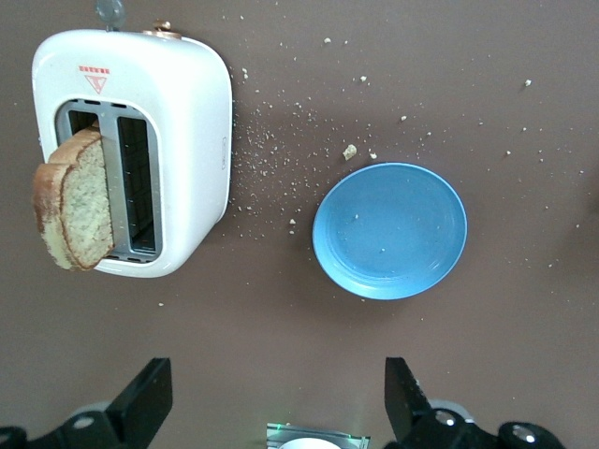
Along the tool axis, the toaster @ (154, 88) sits beyond the tool tip by 13 cm.
In the eye-in-hand camera, the up/down gap between the gripper's aim and the blue plate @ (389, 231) is 3 cm up.
The lateral offset of the blue plate from the gripper fingertips is 13 cm to the right.
Compared with the fingertips, the toaster sits off to the side by 11 cm to the left.
To bring the jaws onto the toaster vertically in the wrist view, the gripper should travel 16 cm up.
The gripper's remaining advance to be level with the blue plate is 33 cm.
